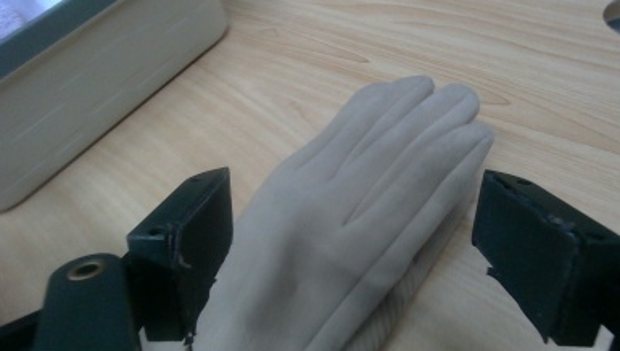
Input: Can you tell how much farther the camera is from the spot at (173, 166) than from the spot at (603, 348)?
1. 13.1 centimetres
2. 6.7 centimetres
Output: 1.
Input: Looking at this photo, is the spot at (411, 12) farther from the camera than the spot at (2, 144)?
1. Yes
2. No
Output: 1.
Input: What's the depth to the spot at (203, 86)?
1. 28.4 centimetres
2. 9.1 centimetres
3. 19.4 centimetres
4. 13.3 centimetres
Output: 1.
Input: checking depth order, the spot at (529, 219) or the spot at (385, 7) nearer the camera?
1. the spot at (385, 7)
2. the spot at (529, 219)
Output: 2.
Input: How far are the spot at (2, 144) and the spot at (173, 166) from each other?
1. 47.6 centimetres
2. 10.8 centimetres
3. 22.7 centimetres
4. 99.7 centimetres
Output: 2.
